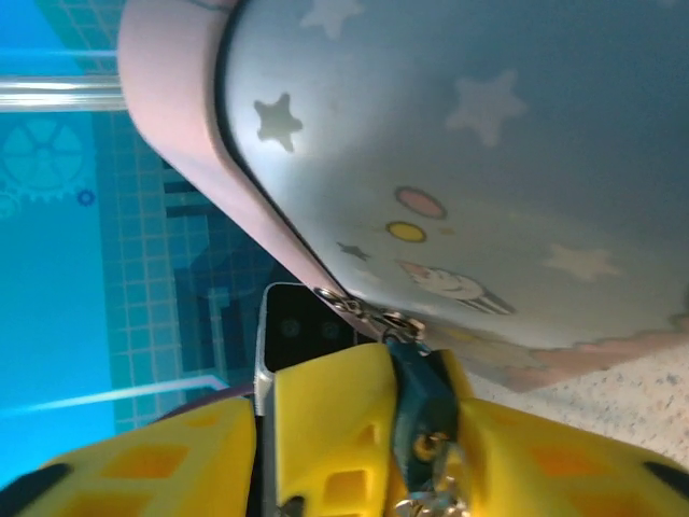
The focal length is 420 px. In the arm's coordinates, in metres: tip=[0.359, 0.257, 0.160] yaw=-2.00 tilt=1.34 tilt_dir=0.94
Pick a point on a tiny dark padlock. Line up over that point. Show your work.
Tiny dark padlock: at (422, 409)
Spot straight below the gripper: (352, 419)
Offset right in the image: about 0.011 m
Offset up in the image: about 0.008 m
Image right, in the arm's axes = (cos(yaw), sin(yaw)) = (cos(-2.00), sin(-2.00)) = (-0.416, -0.909)
Image up, in the arm's axes = (-sin(yaw), cos(yaw)) = (0.909, -0.416)
Move = offset right * image right + offset up * image up = 0.011 * (-0.416, -0.909) + 0.008 * (0.909, -0.416) = (0.003, -0.013) m
New position = tip + move = (0.359, 0.257) + (0.003, -0.013) = (0.362, 0.244) m
Length of the move = sqrt(0.003^2 + (-0.013)^2) = 0.013 m
Lined up already (within 0.02 m)? 0.013 < 0.02, so yes
